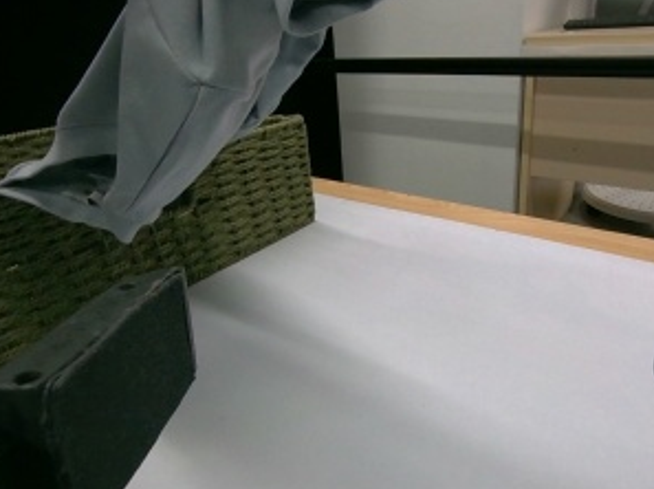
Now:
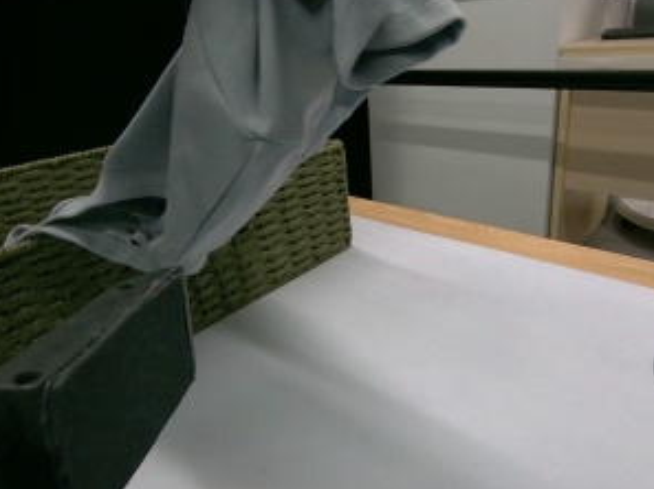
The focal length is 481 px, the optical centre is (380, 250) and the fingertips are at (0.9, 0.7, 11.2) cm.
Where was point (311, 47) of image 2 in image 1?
out of view
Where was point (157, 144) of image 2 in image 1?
[107, 98]
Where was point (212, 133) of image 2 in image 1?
[158, 79]
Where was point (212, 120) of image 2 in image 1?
[157, 66]
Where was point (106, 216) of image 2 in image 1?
[63, 178]
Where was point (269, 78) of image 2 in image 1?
[212, 25]
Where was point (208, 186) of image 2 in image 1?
[157, 133]
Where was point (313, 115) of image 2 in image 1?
[259, 66]
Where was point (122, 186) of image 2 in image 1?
[76, 144]
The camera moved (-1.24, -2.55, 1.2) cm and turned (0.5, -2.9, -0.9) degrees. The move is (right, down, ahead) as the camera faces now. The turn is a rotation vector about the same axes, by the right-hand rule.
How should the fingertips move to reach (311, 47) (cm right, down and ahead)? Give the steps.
Match in image 1: out of view, so can't triangulate
Depth by eye ~ 20.6 cm
Right of the camera = (x - centre x) * depth / focal length = (311 - 380) * 20.6 / 481 = -3.0 cm
Down from the camera = (y - centre y) * depth / focal length = (47 - 250) * 20.6 / 481 = -8.7 cm
Offset = (right, down, depth) - fingertips = (-3.0, -8.7, 20.6) - (0.9, 0.7, 11.2) = (-3.9, -9.4, 9.4) cm
Between the fingers? no
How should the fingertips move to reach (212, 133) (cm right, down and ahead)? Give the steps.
Match in image 1: (158, 79)
Lens distortion: small
Corrected for the turn = (158, 79) rotated by (-0.5, 2.9, 0.9) degrees = (190, 84)
Disparity in y = 84 - 133 = -49 px
Pixels from centre = 84 - 250 = -166 px
Depth = (focal length * move down - pixels from centre * move ahead) / disparity = (481 * (-2.55) - (-166) * 1.2) / (-49) = (-1226.55 - (-199.2)) / (-49) = -1027.35 / (-49) = 21.0 cm
Right of the camera = (x - centre x) * depth / focal length = (212 - 380) * 21.0 / 481 = -7.3 cm
Down from the camera = (y - centre y) * depth / focal length = (133 - 250) * 21.0 / 481 = -5.1 cm
Offset = (right, down, depth) - fingertips = (-7.3, -5.1, 21.0) - (0.9, 0.7, 11.2) = (-8.2, -5.8, 9.8) cm
Between the fingers? no
